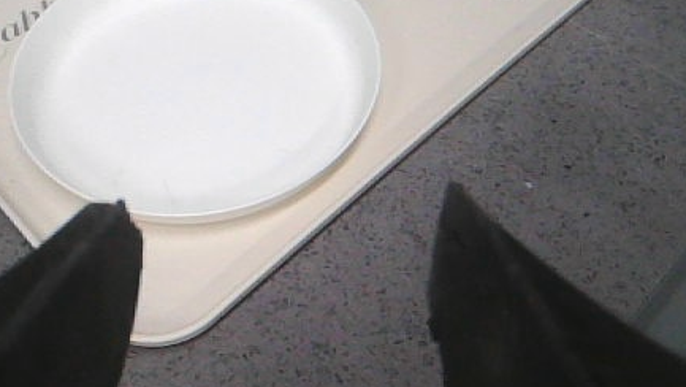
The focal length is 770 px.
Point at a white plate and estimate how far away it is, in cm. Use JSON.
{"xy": [195, 83], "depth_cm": 40.1}
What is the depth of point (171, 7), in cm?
44.2
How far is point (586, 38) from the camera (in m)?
0.42
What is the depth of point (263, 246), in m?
0.34
